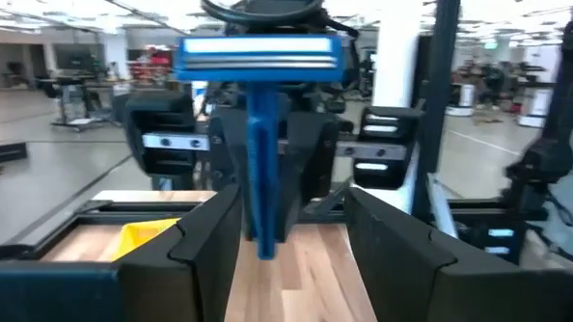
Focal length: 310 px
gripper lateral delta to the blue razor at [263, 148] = Left by 0.011 m
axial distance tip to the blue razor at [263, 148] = 0.006 m
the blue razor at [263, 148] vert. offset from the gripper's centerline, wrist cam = Up by 0.019 m
